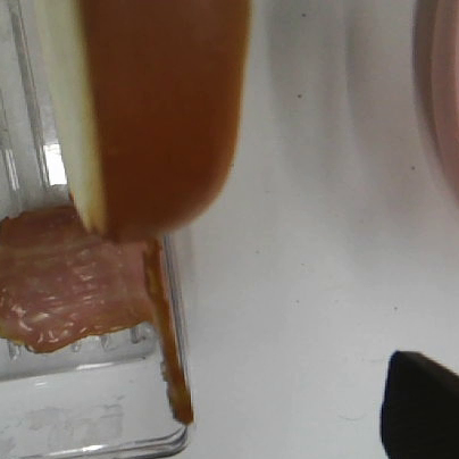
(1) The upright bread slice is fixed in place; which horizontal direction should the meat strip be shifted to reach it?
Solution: Right
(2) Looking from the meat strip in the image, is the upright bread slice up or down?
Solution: Up
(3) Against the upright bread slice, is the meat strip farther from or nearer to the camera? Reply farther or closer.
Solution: Farther
